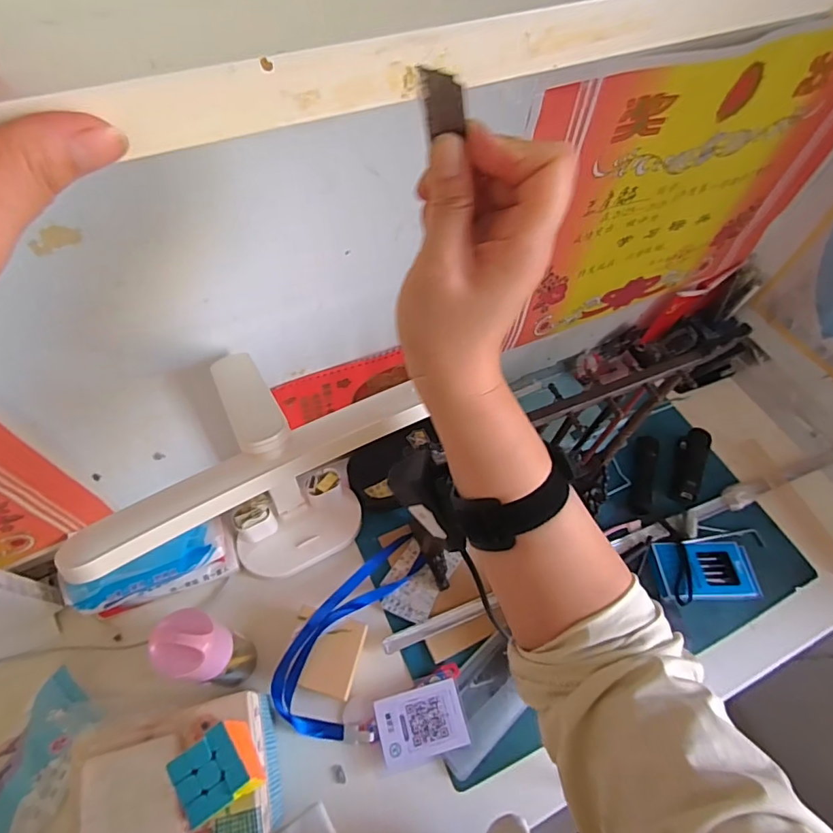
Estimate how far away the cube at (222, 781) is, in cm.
43.9
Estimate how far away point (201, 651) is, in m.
0.49
